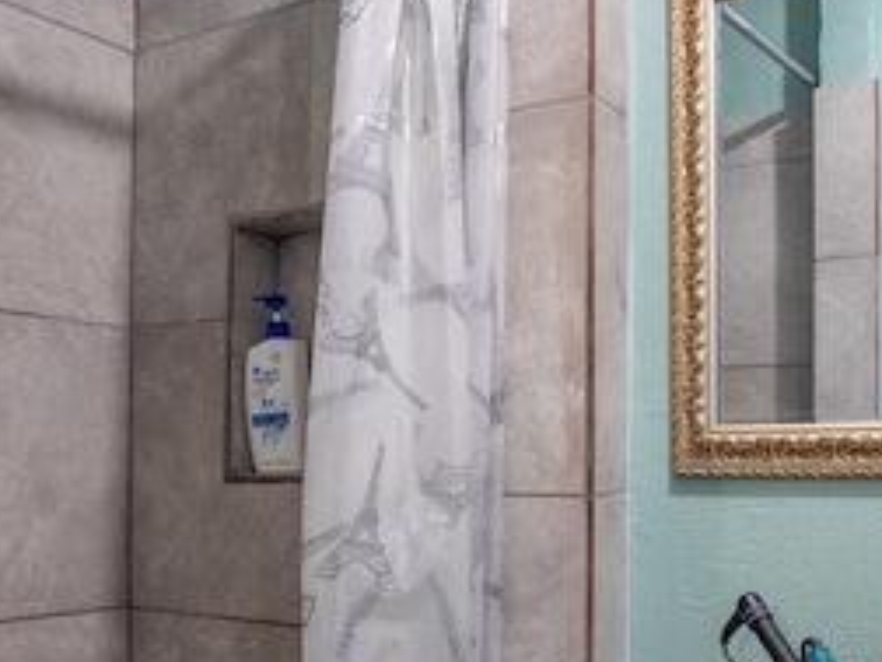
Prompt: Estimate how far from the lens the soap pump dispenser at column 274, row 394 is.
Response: 1457 millimetres

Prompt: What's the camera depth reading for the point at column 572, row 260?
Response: 1180 millimetres

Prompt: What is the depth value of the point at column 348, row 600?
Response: 1111 millimetres

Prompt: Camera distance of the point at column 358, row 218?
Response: 1106 millimetres

